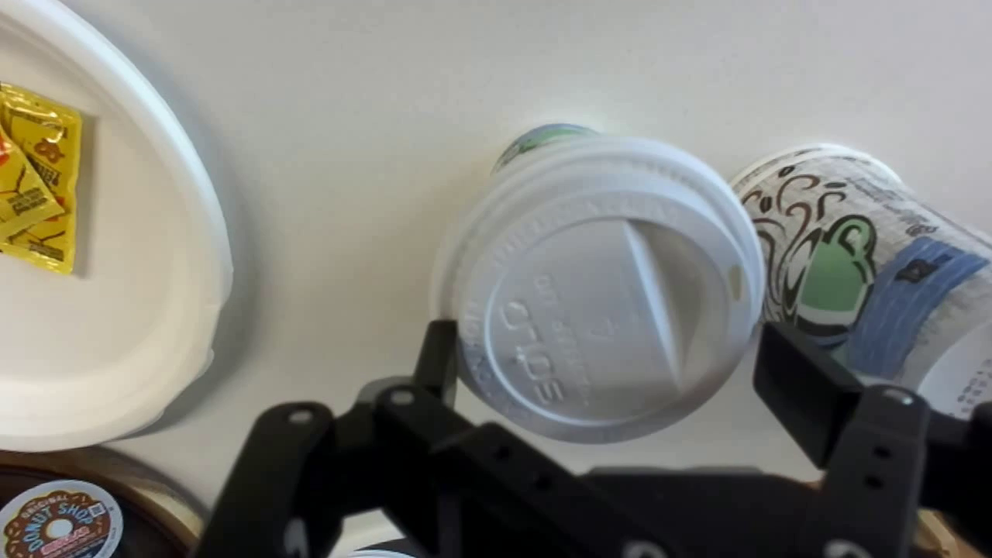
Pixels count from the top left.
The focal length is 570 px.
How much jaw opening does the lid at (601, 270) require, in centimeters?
8.5 centimeters

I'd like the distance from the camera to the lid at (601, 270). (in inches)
5.7 inches

